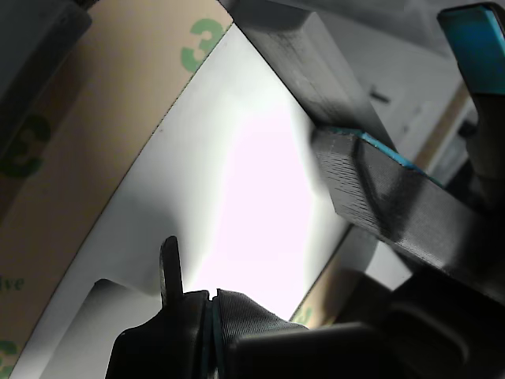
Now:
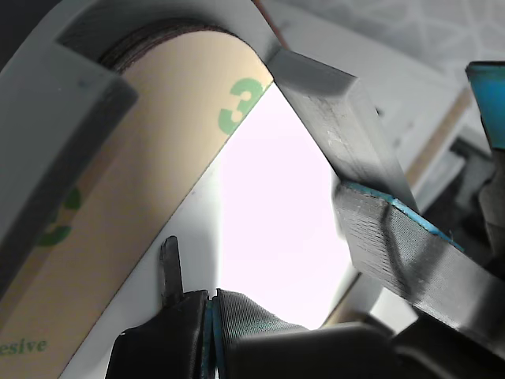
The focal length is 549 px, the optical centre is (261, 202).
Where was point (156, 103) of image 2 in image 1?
[118, 40]
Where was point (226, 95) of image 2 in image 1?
[187, 34]
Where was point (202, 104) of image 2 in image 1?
[163, 42]
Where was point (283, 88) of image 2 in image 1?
[246, 30]
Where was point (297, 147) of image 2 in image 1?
[265, 89]
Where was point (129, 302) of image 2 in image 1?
[104, 240]
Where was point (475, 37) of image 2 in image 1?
hidden
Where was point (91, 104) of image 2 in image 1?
[48, 27]
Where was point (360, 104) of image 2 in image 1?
[318, 38]
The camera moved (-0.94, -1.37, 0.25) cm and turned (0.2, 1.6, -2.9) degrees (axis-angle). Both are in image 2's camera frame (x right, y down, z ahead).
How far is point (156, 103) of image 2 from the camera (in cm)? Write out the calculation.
In image 1: (118, 40)
Lens distortion: too large to triangulate
Depth: about 8.9 cm
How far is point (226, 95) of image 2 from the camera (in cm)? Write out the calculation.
In image 1: (187, 34)
Lens distortion: too large to triangulate
Depth: about 10.0 cm
